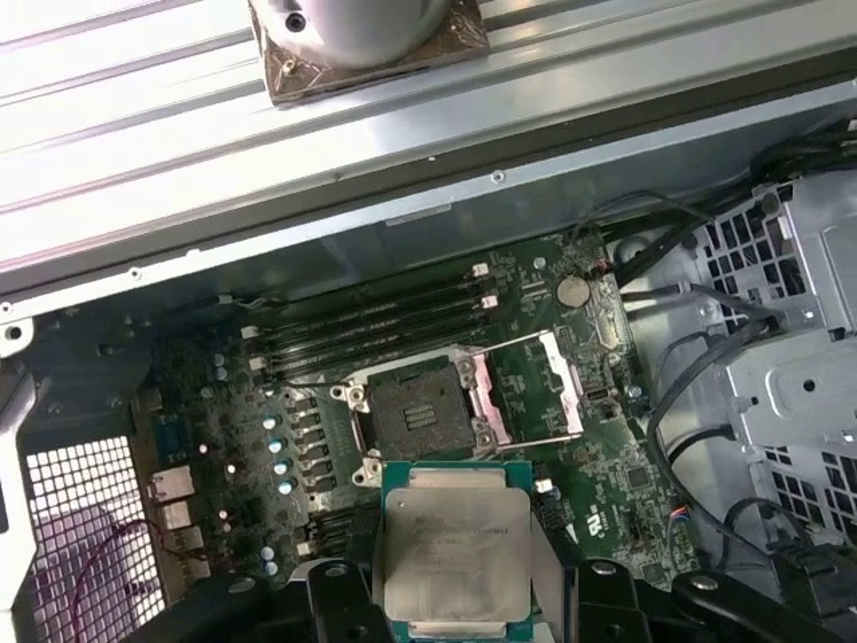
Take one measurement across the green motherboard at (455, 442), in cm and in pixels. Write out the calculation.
Real size: about 28.6 cm
Opposite edges: (184, 499), (646, 403)
Size in the image = sqrt((646 - 184)^2 + (499 - 403)^2) = 472 px
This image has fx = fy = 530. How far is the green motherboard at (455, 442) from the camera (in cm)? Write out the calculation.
Distance = focal length * real size / size in the image = 530 * 28.6 / 472 = 32.1 cm
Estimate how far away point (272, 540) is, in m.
0.331
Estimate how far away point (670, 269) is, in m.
0.357
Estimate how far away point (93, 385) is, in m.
0.252
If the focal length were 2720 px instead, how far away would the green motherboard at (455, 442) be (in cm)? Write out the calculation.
Distance = focal length * real size / size in the image = 2720 * 28.6 / 472 = 164.8 cm
